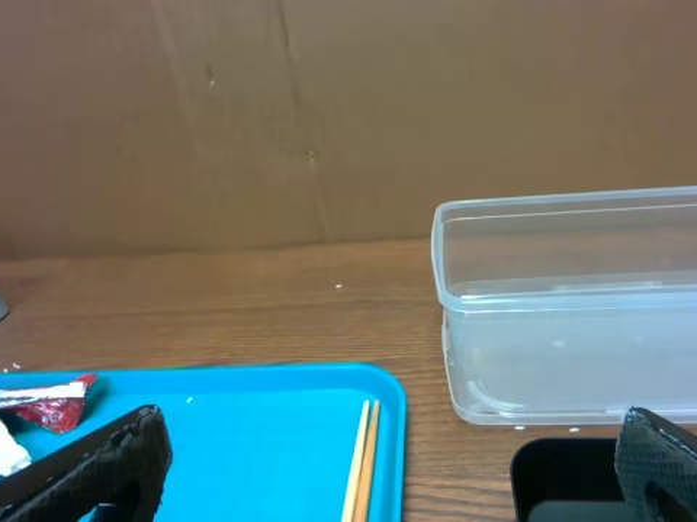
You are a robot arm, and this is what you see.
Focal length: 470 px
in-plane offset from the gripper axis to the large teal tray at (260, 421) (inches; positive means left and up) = +4.0, -7.5
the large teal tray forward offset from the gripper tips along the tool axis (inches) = 7.9
